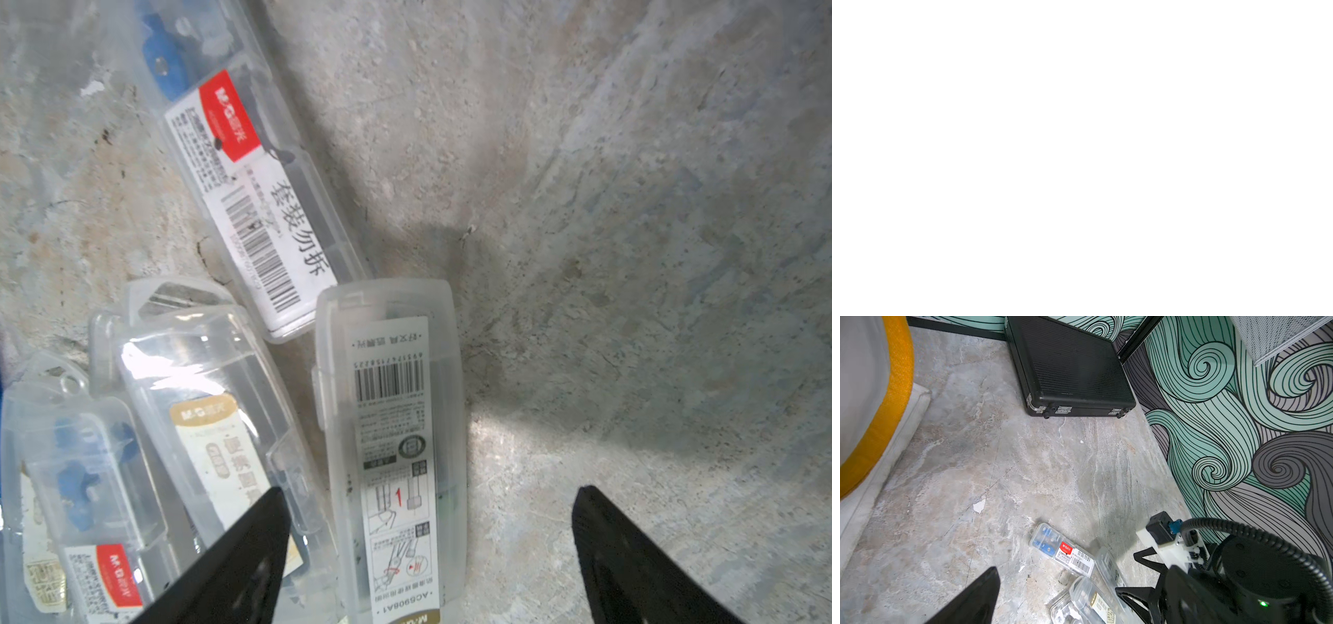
Relative to my fingertips, how far to the side is the yellow handle at pixel (893, 396)? Measure in mm.
=> Left 186 millimetres
Give the along-axis distance from the fingertip plane to the yellow handle at pixel (893, 396). Measure in mm.
=> 121 millimetres
how far up or down should you move the gripper, in its own frame, to line up on the yellow handle at pixel (893, 396)? Measure in mm.
=> Up 75 millimetres
